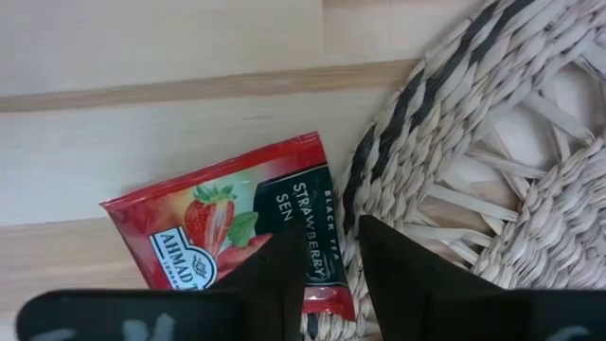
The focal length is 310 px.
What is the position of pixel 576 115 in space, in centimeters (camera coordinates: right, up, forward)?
(8.6, 1.9, 9.6)

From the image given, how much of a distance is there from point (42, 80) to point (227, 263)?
0.082 metres

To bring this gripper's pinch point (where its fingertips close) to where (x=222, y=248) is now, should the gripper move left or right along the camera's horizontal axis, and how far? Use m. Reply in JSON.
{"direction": "left", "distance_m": 0.039}

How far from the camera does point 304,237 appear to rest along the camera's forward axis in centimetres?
9.1

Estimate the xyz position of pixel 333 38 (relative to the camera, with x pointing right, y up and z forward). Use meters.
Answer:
(0.009, 0.040, 0.091)

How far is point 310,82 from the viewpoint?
0.312 feet

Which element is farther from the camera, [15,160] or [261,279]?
[15,160]

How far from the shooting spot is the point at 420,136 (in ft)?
0.321

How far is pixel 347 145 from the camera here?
10.1cm

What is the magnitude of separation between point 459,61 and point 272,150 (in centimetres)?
6.4

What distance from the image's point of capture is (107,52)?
0.091 metres

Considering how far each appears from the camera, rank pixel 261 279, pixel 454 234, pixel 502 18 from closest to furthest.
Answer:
pixel 261 279 → pixel 502 18 → pixel 454 234

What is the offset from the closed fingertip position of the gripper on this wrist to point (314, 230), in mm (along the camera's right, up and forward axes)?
(-7, -1, -4)

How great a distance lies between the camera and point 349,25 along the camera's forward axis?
3.55 inches

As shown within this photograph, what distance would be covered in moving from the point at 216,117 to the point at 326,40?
4.1 cm

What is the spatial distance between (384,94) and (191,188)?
7.0cm

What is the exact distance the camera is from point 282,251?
0.076 metres

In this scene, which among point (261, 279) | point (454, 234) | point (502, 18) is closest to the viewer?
point (261, 279)

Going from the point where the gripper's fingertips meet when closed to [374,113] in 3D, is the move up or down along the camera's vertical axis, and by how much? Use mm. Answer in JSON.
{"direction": "up", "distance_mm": 38}

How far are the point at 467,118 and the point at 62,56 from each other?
0.125 m

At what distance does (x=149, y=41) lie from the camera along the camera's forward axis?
9.0 centimetres

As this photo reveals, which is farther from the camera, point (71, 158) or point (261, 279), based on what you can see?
point (71, 158)

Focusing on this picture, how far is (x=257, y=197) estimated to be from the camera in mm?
103

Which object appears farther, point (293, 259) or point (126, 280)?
point (126, 280)

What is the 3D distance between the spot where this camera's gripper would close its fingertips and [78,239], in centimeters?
9.2

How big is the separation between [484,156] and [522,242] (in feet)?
0.123

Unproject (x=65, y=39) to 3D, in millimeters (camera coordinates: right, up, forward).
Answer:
(-70, 39, 89)
